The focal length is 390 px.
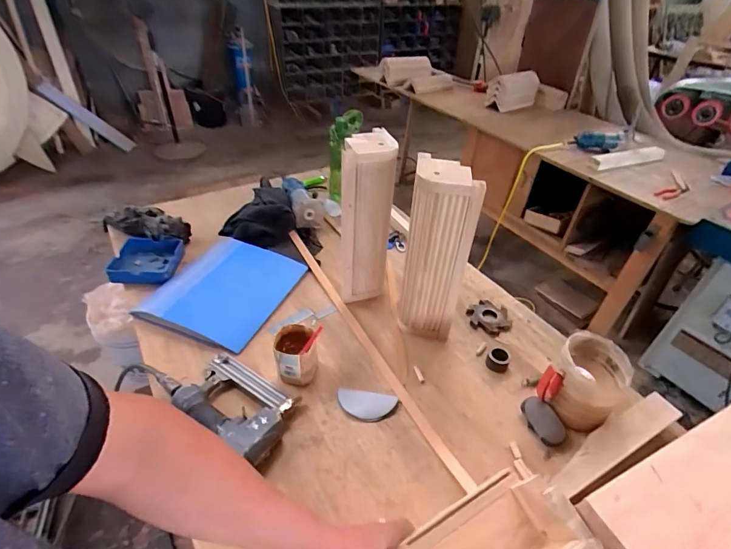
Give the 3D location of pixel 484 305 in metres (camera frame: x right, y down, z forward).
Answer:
(0.288, 0.075, 0.946)

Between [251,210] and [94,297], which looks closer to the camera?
[251,210]

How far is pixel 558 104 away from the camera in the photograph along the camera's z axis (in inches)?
94.80

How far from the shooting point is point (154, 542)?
1.226 m

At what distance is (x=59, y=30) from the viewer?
83.53 inches

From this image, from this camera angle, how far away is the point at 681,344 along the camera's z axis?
1.545 metres

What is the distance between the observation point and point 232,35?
96.32 inches

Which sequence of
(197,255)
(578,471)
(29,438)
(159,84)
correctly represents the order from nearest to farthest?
(29,438), (578,471), (197,255), (159,84)

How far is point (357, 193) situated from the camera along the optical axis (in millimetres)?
783

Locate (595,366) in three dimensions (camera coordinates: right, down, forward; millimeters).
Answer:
(441, 176, 741)

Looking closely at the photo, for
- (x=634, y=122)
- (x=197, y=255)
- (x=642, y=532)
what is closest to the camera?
(x=642, y=532)

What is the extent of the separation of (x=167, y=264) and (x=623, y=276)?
5.795ft

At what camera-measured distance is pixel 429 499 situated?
0.612 meters

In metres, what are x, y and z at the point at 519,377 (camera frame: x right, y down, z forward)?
(0.315, 0.211, 0.796)

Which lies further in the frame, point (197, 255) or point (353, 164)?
point (197, 255)

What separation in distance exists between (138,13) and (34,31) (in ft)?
1.817

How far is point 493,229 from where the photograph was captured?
224.7 cm

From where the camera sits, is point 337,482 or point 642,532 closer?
point 642,532

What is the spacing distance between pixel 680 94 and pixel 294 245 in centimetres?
198.4

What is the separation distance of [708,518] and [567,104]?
2.570 m

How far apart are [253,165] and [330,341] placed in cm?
223.8

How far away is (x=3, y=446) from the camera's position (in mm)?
225

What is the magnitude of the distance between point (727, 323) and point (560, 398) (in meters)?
1.173
